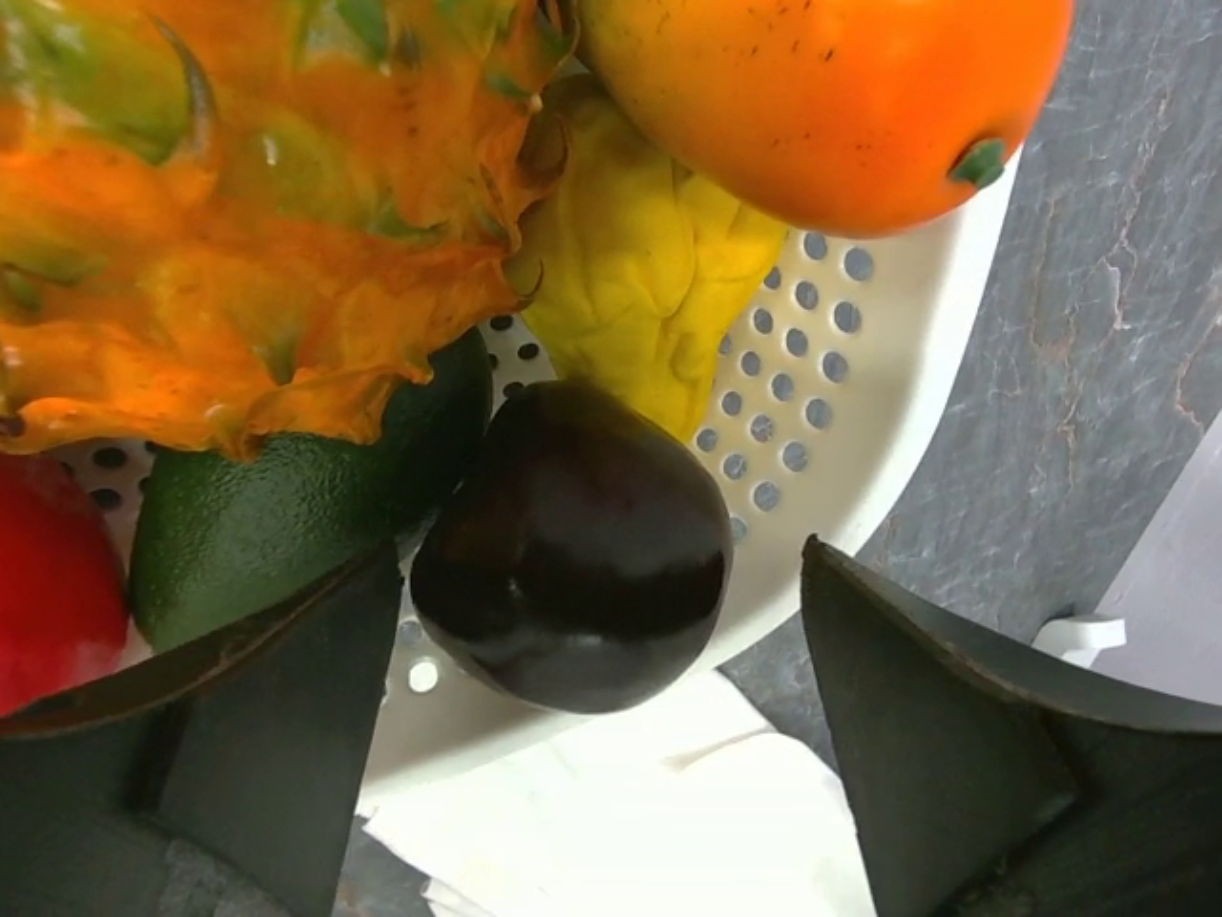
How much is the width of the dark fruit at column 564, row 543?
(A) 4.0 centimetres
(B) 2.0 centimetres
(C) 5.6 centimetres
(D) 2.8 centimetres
(C)
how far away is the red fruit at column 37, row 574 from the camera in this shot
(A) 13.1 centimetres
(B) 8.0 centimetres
(A)
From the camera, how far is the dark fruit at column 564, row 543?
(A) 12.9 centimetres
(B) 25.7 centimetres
(A)
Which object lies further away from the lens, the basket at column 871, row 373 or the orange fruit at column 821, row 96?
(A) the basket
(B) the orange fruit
(A)
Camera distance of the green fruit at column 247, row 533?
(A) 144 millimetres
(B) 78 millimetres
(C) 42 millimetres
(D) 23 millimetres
(A)
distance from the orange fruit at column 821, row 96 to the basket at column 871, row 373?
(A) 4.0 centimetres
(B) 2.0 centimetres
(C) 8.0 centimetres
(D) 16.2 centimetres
(C)
